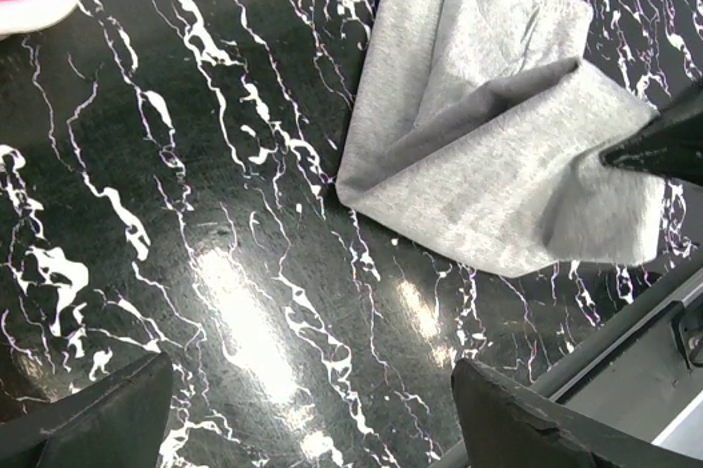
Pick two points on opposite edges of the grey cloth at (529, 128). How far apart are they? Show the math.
Physical span ≈ 20.3 cm
Opposite edges: (350, 128), (639, 128)
Apparent span = 639 − 350 = 289 px
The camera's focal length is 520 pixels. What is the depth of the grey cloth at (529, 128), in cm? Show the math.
Depth = focal length × physical span / apparent span = 520 × 20.3 / 289 = 36.5 cm
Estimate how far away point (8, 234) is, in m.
0.323
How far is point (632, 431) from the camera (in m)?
0.579
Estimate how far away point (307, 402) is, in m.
0.414
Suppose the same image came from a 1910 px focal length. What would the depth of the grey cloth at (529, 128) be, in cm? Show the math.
Depth = focal length × physical span / apparent span = 1910 × 20.3 / 289 = 134.2 cm
